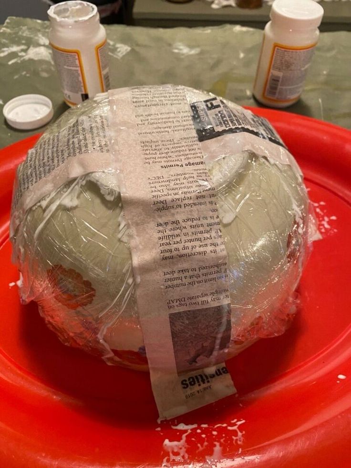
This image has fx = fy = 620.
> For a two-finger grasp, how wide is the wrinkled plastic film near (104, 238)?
About 8.0 inches
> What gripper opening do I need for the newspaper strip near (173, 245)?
About 2.5 inches
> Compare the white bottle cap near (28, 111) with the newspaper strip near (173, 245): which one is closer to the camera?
The newspaper strip
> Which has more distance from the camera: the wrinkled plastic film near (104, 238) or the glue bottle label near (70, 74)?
The glue bottle label
